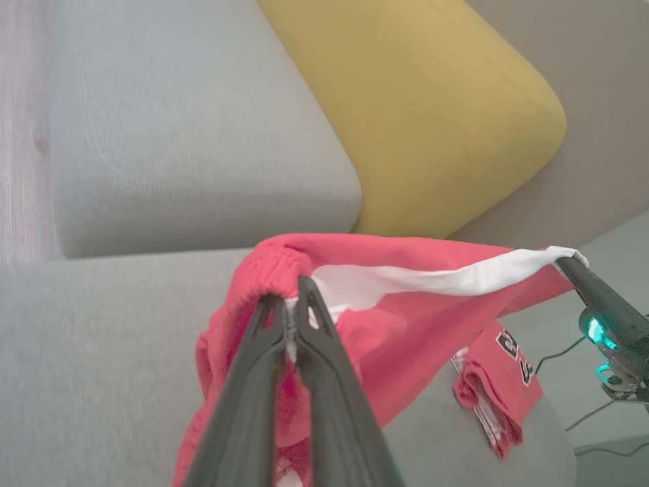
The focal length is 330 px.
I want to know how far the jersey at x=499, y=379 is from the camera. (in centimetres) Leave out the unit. 47.1
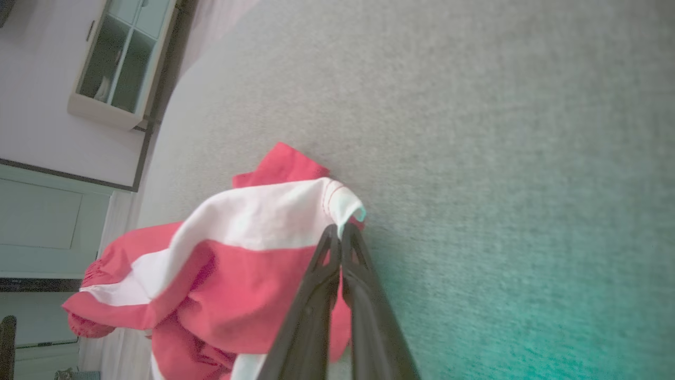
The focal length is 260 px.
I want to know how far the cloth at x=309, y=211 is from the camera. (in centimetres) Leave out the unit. 10.8
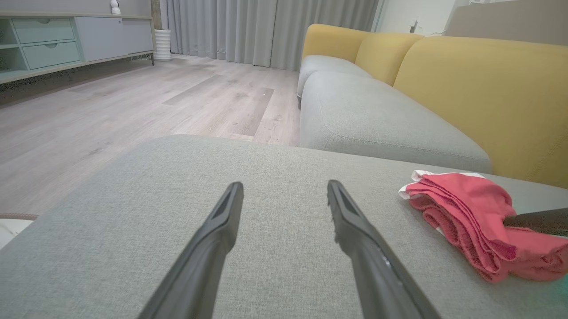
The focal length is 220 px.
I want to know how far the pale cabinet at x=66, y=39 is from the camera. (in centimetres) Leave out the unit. 144.7
